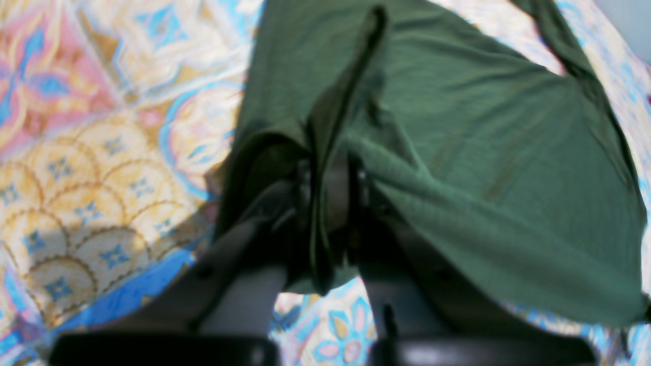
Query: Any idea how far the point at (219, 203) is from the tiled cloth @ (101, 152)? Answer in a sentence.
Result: It's about 7.3 cm.
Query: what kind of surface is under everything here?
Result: A colorful tile-patterned cloth or covering
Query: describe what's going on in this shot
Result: A dark green garment is spread out with part of it bunched up into a raised fold. Dark gripper fingers reach in from the bottom of the frame and seem to be pinching that fold. A colorful patterned covering shows around the edges.
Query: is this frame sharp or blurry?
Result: Somewhat blurry and soft
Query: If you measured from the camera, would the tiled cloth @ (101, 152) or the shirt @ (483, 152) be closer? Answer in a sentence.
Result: Pretty sure it's the tiled cloth.
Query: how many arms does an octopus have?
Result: Eight
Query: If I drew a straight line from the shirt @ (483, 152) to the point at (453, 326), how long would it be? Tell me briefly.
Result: Somewhere around 27.4 cm.
